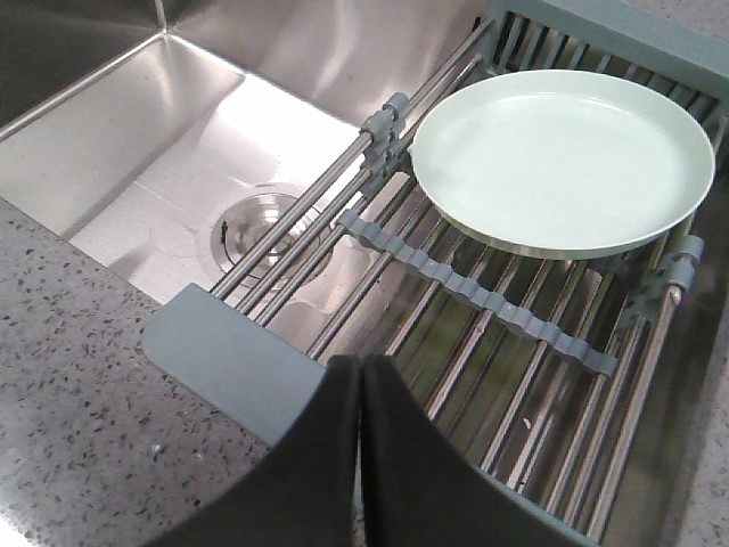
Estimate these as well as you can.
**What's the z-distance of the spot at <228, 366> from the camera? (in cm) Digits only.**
19.2

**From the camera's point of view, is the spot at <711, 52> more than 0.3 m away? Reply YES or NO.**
YES.

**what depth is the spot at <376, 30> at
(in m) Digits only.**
0.481

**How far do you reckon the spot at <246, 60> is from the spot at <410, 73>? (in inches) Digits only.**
7.5

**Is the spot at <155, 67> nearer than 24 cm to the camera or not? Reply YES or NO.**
NO.

